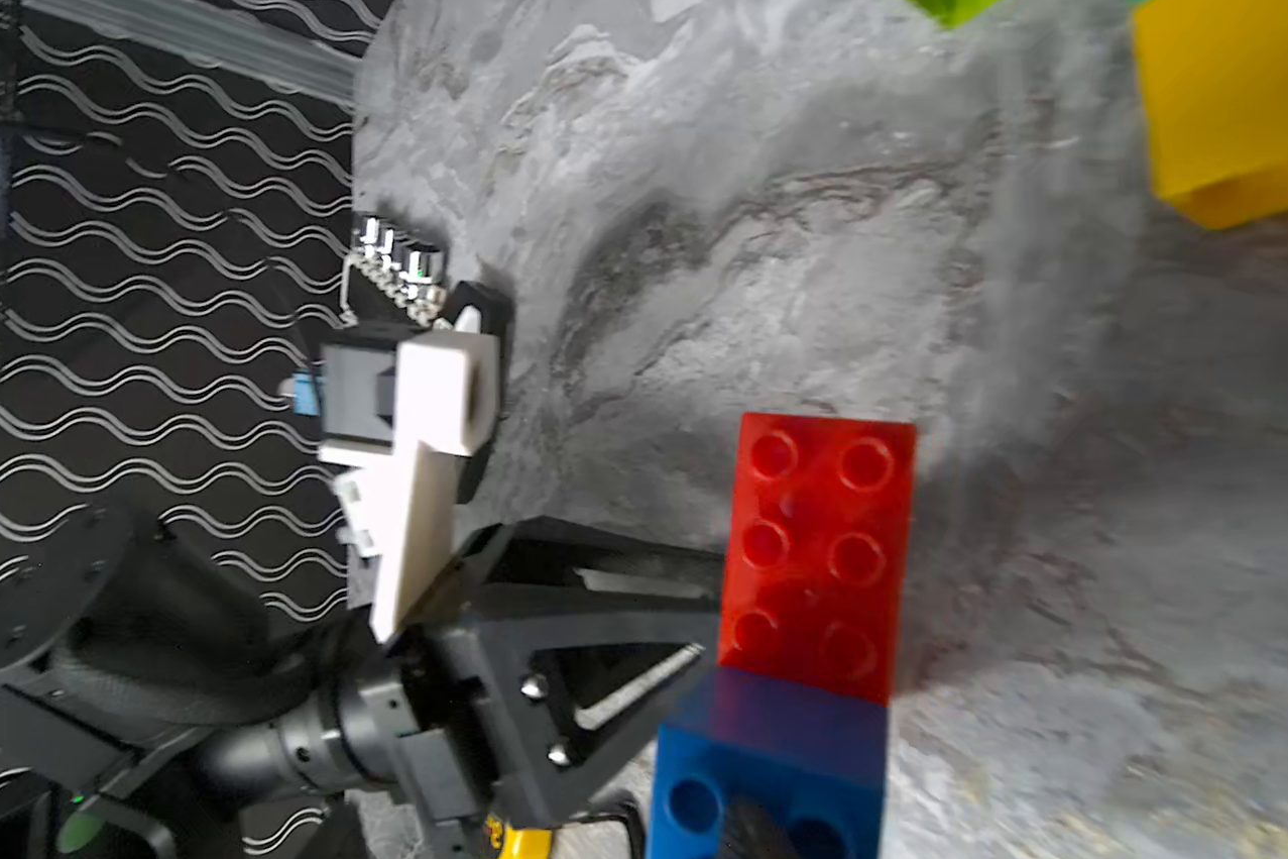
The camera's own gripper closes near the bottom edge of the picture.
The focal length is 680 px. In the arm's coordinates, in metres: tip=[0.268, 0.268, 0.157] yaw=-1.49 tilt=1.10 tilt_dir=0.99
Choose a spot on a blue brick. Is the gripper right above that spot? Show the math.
Blue brick: at (782, 744)
Where the gripper would land: (1040, 714)
Error right in the picture ~ 0.017 m (measured in the arm's xy plane; from this camera angle, the point appears left of the landing spot)
Error up in the picture ~ 0.013 m (measured in the arm's xy plane; from this camera angle, the point appears below the landing spot)
Picture right, in the arm's axes = (cos(yaw), sin(yaw)) = (cos(-1.49), sin(-1.49)) = (0.081, -0.997)
Picture up, in the arm's axes = (-sin(yaw), cos(yaw)) = (0.997, 0.081)
Move = error right * picture right + error up * picture up = 0.017 * (0.081, -0.997) + 0.013 * (0.997, 0.081) = (0.014, -0.016) m
New position = tip + move = (0.268, 0.268) + (0.014, -0.016) = (0.282, 0.252) m
Length of the move = sqrt(0.014**2 + (-0.016)**2) = 0.021 m
Lined up (within 0.02 m)? 0.021 >= 0.02, so no
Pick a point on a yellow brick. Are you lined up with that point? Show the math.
Yellow brick: at (1273, 46)
Where the gripper would land: (1040, 714)
Error right in the picture ~ 0.058 m
Error up in the picture ~ 0.122 m
Picture right, in the arm's axes = (cos(yaw), sin(yaw)) = (cos(-1.49), sin(-1.49)) = (0.081, -0.997)
Picture up, in the arm's axes = (-sin(yaw), cos(yaw)) = (0.997, 0.081)
Move = error right * picture right + error up * picture up = 0.058 * (0.081, -0.997) + 0.122 * (0.997, 0.081) = (0.126, -0.048) m
New position = tip + move = (0.268, 0.268) + (0.126, -0.048) = (0.394, 0.220) m
Length of the move = sqrt(0.126**2 + (-0.048)**2) = 0.135 m
Lined up (within 0.02 m)? 0.135 >= 0.02, so no
